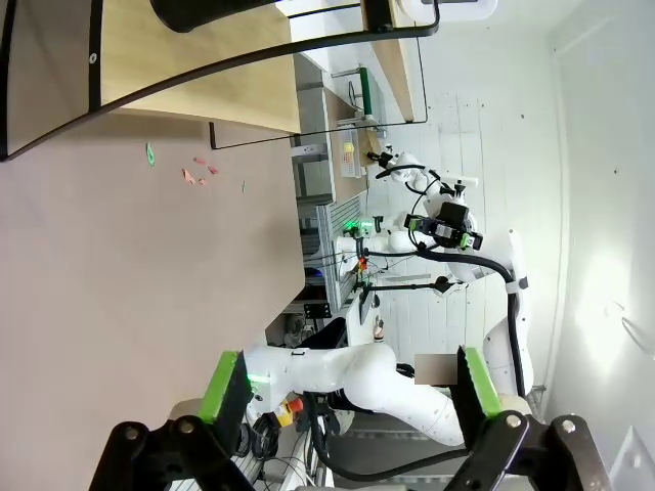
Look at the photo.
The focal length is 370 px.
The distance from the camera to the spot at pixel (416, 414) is 30.9 in.
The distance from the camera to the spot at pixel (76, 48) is 12.0 in.
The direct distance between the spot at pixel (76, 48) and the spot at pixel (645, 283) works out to 105.3 in.
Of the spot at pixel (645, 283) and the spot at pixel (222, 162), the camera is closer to the spot at pixel (222, 162).
